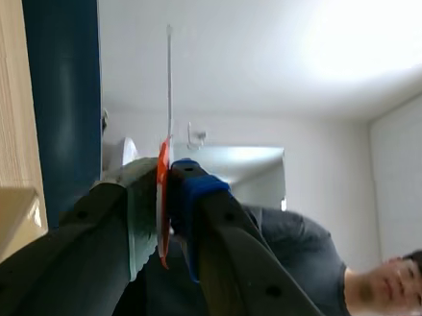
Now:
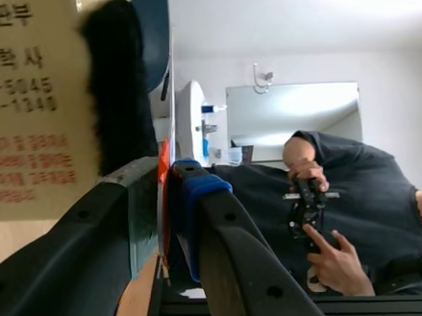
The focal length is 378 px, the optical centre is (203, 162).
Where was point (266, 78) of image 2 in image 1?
[199, 137]
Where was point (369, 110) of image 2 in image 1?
[293, 175]
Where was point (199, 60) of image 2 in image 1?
[134, 113]
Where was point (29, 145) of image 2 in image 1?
out of view
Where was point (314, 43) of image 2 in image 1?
[246, 109]
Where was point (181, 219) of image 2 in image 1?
on the gripper
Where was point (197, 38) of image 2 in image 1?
[134, 96]
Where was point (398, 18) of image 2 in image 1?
[320, 96]
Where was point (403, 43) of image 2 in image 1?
[324, 116]
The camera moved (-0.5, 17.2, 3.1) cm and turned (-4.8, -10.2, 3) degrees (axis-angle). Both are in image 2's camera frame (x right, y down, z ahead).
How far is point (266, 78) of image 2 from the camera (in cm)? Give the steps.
Match in image 1: (199, 137)
Lens distortion: small
With the camera's turn undone = (199, 137) rotated by (4.8, 10.2, -3) degrees = (265, 103)
Shift in y = 103 - 78 = 25 px
Pixels from centre = 103 - 162 = -59 px
Depth = (focal length * move down - pixels from centre * move ahead) / shift = (378 * 17.2 - (-59) * 3.1) / 25 = (6501.6 - (-182.9)) / 25 = 6684.5 / 25 = 267.4 cm
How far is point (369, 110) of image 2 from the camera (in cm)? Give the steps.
Match in image 1: (293, 175)
Lens distortion: small
With the camera's turn undone = (293, 175) rotated by (4.8, 10.2, -3) degrees = (368, 136)
Shift in y = 136 - 110 = 26 px
Pixels from centre = 136 - 162 = -26 px
Depth = (focal length * move down - pixels from centre * move ahead) / shift = (378 * 17.2 - (-26) * 3.1) / 26 = (6501.6 - (-80.6)) / 26 = 6582.2 / 26 = 253.2 cm
